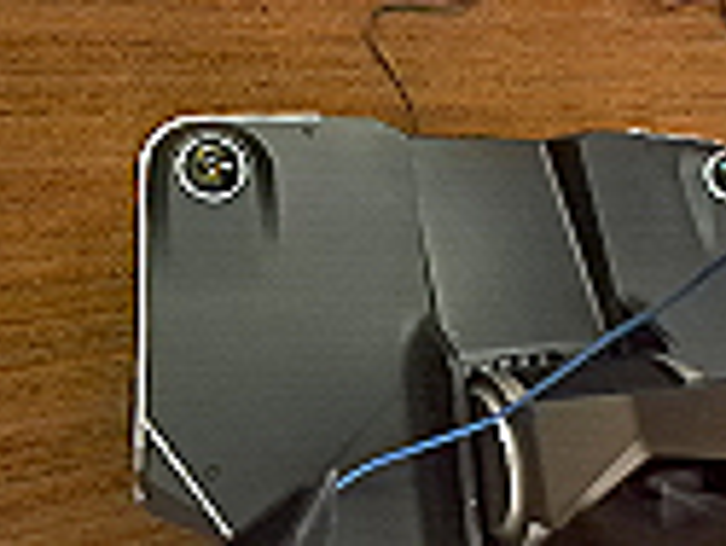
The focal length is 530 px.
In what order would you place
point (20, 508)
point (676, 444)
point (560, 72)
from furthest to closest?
point (560, 72)
point (20, 508)
point (676, 444)

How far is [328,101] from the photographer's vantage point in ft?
2.557

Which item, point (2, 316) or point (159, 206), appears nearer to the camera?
point (159, 206)

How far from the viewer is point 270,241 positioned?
1.437 ft

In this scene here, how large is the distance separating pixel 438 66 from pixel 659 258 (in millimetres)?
462

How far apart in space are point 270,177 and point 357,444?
0.752ft

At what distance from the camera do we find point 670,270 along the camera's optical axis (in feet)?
1.698

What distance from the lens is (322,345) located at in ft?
1.377

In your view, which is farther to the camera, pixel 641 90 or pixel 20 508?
pixel 641 90

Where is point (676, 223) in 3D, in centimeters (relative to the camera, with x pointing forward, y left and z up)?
(53.5, -33.5, 5.3)

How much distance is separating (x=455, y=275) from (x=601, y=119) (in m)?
0.577

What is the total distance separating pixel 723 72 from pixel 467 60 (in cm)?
50.7

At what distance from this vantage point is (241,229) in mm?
435

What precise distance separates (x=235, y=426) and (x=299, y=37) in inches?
22.94

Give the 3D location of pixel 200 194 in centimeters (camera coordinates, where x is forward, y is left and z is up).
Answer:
(43.1, 12.8, 6.2)

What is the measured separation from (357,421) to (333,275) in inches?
4.63

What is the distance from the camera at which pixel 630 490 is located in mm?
268

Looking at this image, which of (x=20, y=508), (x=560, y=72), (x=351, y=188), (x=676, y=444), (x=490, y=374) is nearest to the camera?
(x=676, y=444)

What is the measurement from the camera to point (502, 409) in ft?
1.100

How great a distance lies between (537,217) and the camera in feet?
1.753

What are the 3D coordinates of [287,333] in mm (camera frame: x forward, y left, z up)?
(420, 58, -48)

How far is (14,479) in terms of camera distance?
62.2 cm

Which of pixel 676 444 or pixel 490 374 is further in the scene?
pixel 490 374
